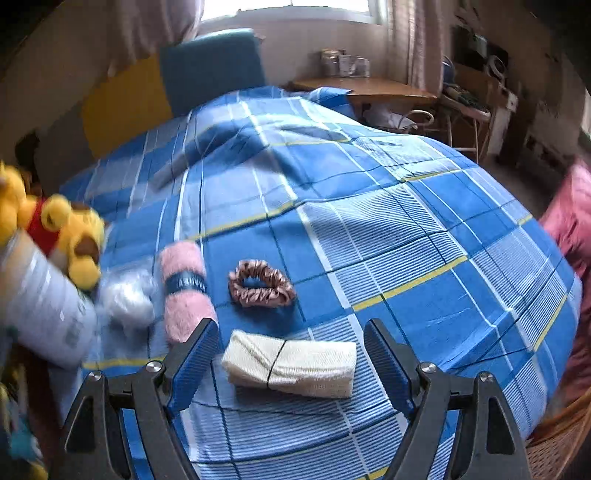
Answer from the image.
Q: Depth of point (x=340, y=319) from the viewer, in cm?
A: Its depth is about 20.2 centimeters.
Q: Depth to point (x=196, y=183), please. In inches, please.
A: It's 14.8 inches away.
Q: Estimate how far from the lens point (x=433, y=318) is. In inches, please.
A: It's roughly 7.3 inches from the lens.
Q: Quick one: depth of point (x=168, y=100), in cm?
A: 59.2 centimeters from the camera.
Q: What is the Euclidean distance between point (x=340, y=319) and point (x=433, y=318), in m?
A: Around 0.096 meters.
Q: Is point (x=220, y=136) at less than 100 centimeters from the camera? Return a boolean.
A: True
